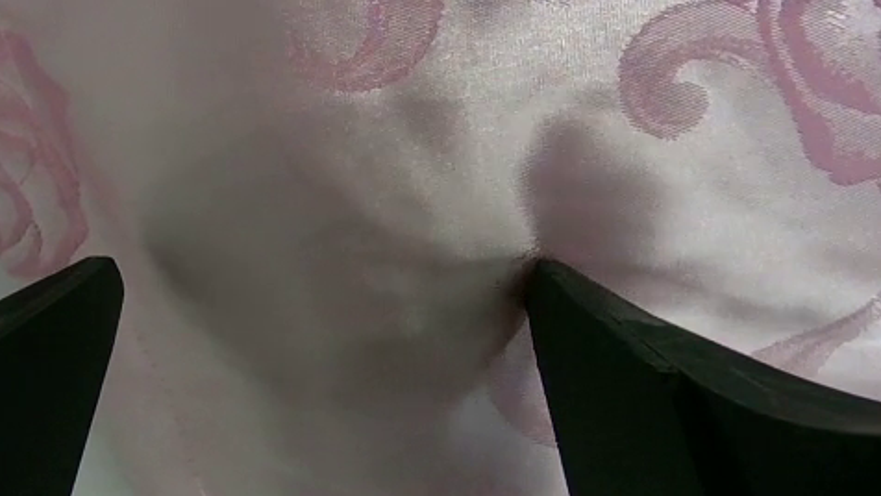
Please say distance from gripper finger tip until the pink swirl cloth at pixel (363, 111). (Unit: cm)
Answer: The gap is 3.5 centimetres.
